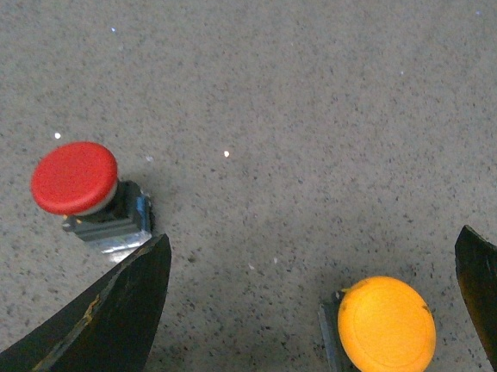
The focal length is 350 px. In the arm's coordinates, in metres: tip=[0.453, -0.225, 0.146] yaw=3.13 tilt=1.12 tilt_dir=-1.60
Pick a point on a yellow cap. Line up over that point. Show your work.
Yellow cap: at (385, 325)
Going straight down, the gripper lands at: (280, 315)
Gap right in the image ≈ 0.031 m
Gap up in the image ≈ -0.019 m
Image right, in the arm's axes = (cos(yaw), sin(yaw)) = (cos(3.13), sin(3.13)) = (-1.000, 0.012)
Image up, in the arm's axes = (-sin(yaw), cos(yaw)) = (-0.012, -1.000)
Move = gap right * image right + gap up * image up = 0.031 * (-1.000, 0.012) + (-0.019) * (-0.012, -1.000) = (-0.031, 0.019) m
Target = tip + move = (0.453, -0.225) + (-0.031, 0.019) = (0.422, -0.206) m
Distance to move = sqrt((-0.031)^2 + 0.019^2) = 0.036 m
Already lined up (within 0.02 m)? 0.036 >= 0.02, so no
